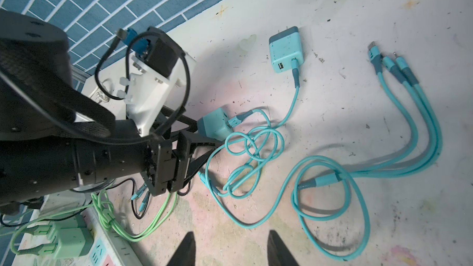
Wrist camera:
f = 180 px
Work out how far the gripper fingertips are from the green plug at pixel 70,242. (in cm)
32.6
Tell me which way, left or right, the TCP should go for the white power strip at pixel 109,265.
left
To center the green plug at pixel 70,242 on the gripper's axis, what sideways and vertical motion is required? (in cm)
24.8 left, 17.5 down
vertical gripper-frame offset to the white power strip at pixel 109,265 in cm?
19.1 down
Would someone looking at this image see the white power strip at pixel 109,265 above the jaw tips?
no
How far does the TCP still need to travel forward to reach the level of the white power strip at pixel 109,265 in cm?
9.7
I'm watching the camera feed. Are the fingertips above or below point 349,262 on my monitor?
above
